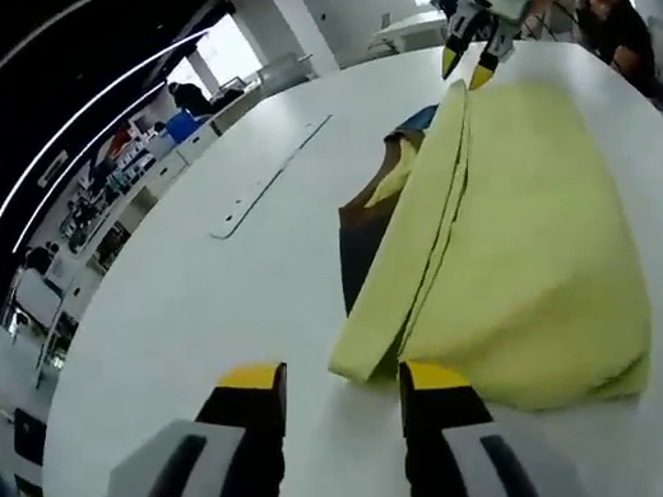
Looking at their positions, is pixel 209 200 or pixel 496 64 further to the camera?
pixel 209 200

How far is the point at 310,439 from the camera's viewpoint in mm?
125

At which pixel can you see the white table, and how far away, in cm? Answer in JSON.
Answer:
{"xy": [200, 335], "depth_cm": 22.4}

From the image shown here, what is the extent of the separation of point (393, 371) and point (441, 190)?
0.434 feet

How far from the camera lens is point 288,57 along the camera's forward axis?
7.344 ft

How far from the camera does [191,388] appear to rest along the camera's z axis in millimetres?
188

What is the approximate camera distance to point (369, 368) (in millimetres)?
126

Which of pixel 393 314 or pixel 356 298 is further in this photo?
pixel 356 298

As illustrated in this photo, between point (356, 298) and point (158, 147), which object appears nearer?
point (356, 298)

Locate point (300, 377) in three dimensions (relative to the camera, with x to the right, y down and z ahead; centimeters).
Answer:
(-2.0, 8.1, 15.5)

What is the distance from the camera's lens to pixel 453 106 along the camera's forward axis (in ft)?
0.848

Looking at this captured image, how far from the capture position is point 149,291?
1.136ft

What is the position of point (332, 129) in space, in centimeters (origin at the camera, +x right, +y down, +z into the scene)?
(0.0, -18.9, 39.7)

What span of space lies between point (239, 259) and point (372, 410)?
0.206 meters

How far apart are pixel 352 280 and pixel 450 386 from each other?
0.346 feet

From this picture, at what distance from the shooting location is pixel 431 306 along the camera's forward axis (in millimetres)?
136

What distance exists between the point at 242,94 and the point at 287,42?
71.52 inches

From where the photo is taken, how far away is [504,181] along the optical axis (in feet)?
0.545
